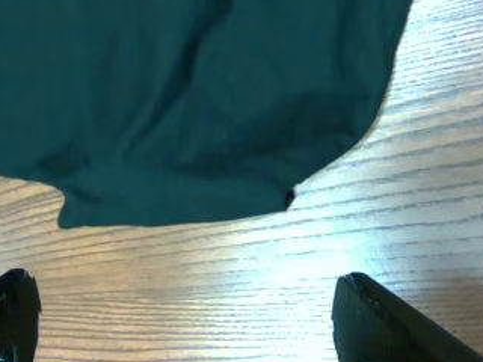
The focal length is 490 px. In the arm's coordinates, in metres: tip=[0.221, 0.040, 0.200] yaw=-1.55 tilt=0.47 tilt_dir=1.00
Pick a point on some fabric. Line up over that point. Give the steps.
Fabric: pixel (95, 21)
Spot straight below the gripper: (321, 127)
Error right in the picture: about -0.158 m
Error up in the picture: about 0.057 m
Picture right, in the arm's axes = (cos(yaw), sin(yaw)) = (cos(-1.55), sin(-1.55)) = (0.021, -1.000)
Picture up, in the arm's axes = (-sin(yaw), cos(yaw)) = (1.000, 0.021)
Move = error right * picture right + error up * picture up = -0.158 * (0.021, -1.000) + 0.057 * (1.000, 0.021) = (0.054, 0.159) m
Goal = tip + move = (0.221, 0.040) + (0.054, 0.159) = (0.275, 0.199) m
Distance to move = sqrt(0.054^2 + 0.159^2) = 0.168 m
Lined up to begin with (within 0.02 m)? 0.168 >= 0.02, so no
